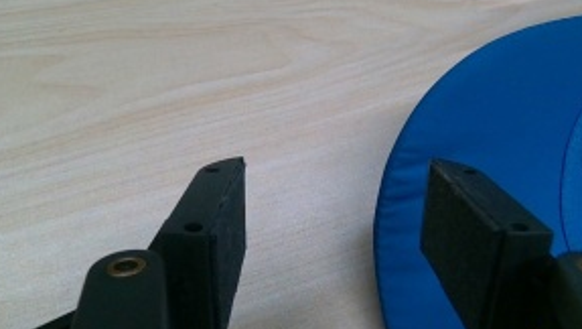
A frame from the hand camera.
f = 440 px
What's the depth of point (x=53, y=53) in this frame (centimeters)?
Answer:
17.6 centimeters
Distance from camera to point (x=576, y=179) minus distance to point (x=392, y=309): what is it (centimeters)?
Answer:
2.2 centimeters
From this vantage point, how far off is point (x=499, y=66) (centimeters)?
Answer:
13.2 centimeters
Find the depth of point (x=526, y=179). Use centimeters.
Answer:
13.9 centimeters
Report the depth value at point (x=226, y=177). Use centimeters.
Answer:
9.7 centimeters
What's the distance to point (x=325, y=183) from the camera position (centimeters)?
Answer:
15.3 centimeters
